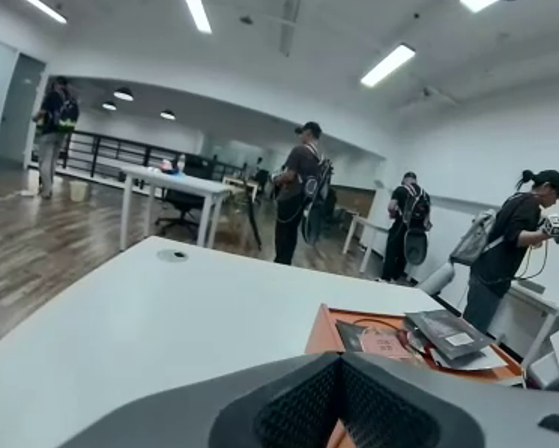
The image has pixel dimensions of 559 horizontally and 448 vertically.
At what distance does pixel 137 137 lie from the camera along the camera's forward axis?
4.663 meters

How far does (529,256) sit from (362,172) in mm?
4007

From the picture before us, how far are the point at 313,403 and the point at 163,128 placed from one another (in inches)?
222.21

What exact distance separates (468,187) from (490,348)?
3.113 meters

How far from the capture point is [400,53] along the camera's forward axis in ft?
6.679

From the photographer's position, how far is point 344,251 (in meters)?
3.898

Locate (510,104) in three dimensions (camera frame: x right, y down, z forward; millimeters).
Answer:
(2697, -1596, 1733)

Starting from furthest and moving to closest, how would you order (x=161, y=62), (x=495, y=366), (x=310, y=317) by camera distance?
(x=161, y=62) > (x=310, y=317) > (x=495, y=366)

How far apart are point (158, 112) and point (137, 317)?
547.7cm

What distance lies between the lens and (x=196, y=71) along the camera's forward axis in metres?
3.852

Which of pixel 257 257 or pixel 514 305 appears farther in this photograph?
pixel 257 257

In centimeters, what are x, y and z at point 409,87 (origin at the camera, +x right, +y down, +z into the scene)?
(206.8, -239.3, 316.3)

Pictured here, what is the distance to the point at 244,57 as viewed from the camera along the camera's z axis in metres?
3.796

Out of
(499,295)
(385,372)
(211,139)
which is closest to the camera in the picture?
(385,372)

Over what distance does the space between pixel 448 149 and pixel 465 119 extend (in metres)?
0.527

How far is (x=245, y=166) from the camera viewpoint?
5.061 meters

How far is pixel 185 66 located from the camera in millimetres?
3807

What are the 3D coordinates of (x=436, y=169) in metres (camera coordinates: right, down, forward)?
(2.416, -0.928, 2.997)

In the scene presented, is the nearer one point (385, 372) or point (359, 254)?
point (385, 372)

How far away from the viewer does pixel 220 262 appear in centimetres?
50.9

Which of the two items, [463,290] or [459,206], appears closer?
[463,290]

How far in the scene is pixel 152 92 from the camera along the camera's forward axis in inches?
170.72

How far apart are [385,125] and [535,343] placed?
14.549 ft
